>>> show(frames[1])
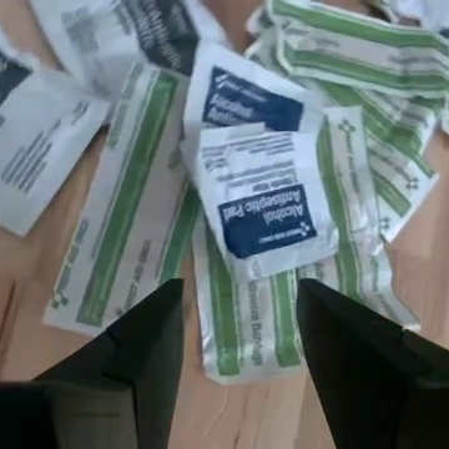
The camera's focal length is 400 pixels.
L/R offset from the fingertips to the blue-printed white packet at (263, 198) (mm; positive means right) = 7
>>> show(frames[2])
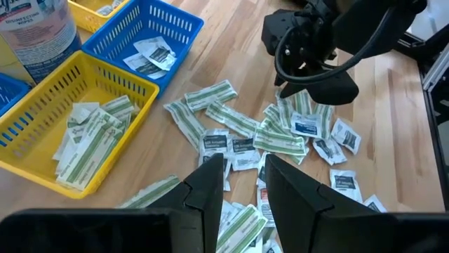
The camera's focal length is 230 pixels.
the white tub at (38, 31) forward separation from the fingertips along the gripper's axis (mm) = 144
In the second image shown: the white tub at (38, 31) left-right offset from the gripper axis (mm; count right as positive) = -195
